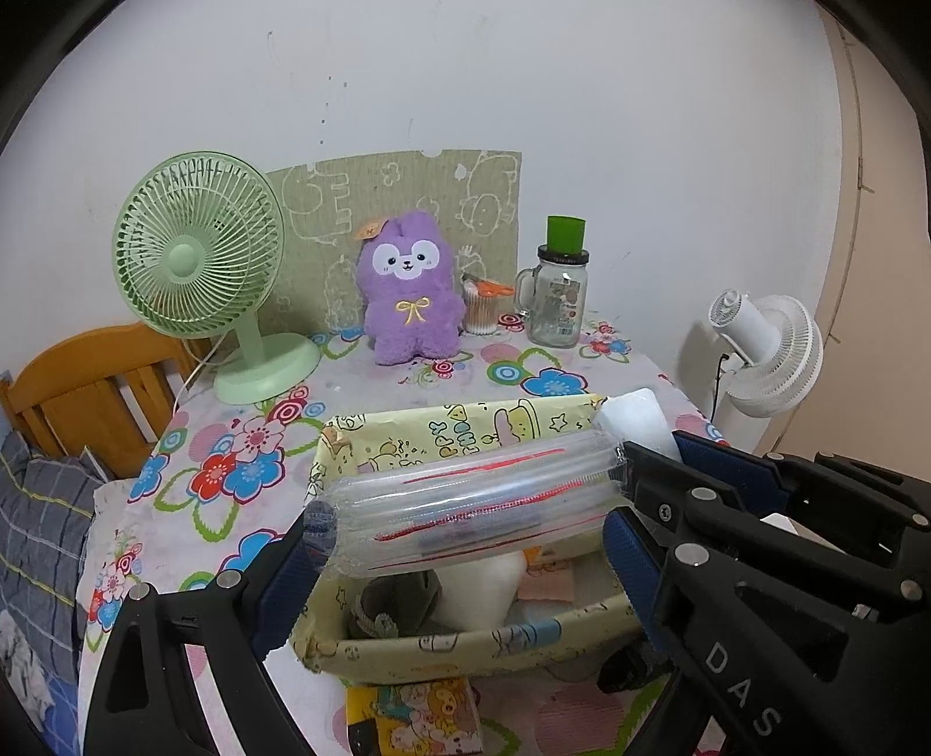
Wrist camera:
[INFO] the yellow cartoon-print box at (356,445) distance from viewpoint: 23.7 cm
[INFO] depth to the purple plush at (415,310): 44.7 cm
[INFO] d(the white fan at (774,337), the yellow cartoon-print box at (356,445)): 77.7 cm
[INFO] breadth of the purple plush at (415,310): 12.4 cm
[INFO] foreground pick, the green desk fan at (198,234) vs the white fan at (774,337): the green desk fan
